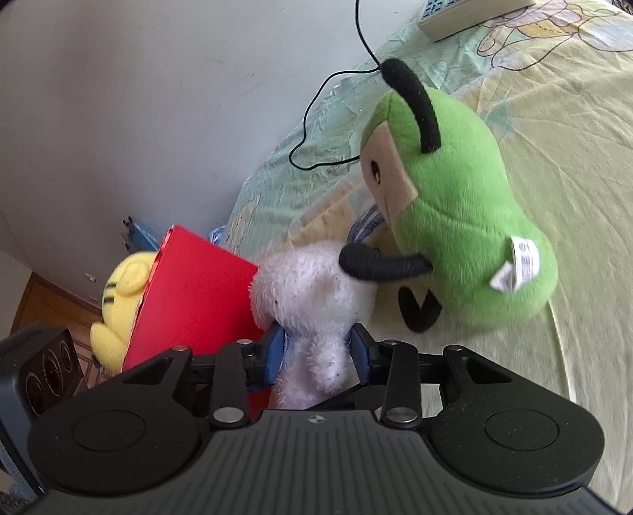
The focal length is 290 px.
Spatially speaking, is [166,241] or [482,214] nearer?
[482,214]

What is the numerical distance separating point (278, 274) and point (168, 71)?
59.8cm

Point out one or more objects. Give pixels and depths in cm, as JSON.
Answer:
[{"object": "fluffy white plush", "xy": [313, 285], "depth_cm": 12.8}, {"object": "green plush", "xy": [455, 190], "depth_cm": 9.9}, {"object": "bed", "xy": [554, 166], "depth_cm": 11.7}, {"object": "red box", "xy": [194, 301], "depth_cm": 22.5}]

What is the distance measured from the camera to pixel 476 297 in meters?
0.093

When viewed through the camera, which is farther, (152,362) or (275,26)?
(275,26)

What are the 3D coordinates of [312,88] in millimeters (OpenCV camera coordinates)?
(-11, -324, 501)

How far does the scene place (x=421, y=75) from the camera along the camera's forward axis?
0.267 meters

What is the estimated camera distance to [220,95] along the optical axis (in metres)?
0.527

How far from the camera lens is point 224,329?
235 mm

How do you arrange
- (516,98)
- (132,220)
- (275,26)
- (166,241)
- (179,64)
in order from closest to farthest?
(516,98)
(166,241)
(275,26)
(179,64)
(132,220)

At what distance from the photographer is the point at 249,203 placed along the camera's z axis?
0.577 metres

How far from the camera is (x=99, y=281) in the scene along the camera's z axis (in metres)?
1.532

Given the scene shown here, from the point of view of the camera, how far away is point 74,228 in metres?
1.040

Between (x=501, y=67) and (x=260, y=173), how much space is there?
1.784ft

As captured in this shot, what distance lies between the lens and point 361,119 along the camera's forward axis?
337 millimetres

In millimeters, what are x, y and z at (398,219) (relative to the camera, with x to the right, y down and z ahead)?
(34, -16, 121)

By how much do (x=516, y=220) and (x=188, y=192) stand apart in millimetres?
850

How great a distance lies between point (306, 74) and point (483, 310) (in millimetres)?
533
